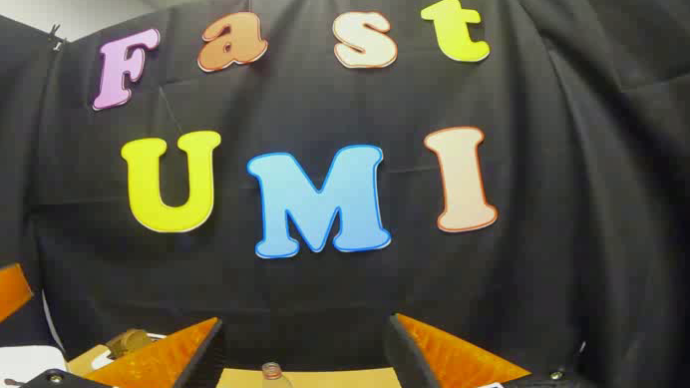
**Question:** Say the depth of the point at (297, 171). I need it in cm.
**Answer:** 80.9 centimeters

**Question:** Estimate how far from the lens the point at (299, 332) is. I need it in cm.
**Answer:** 77.5 centimeters

**Question:** How far is the point at (291, 156) from me, looking through this camera? I need it in cm.
**Answer:** 81.4 centimeters

**Question:** I need to know: is the point at (267, 385) nearer the camera than the point at (162, 208) is? Reply YES or NO.
**Answer:** YES

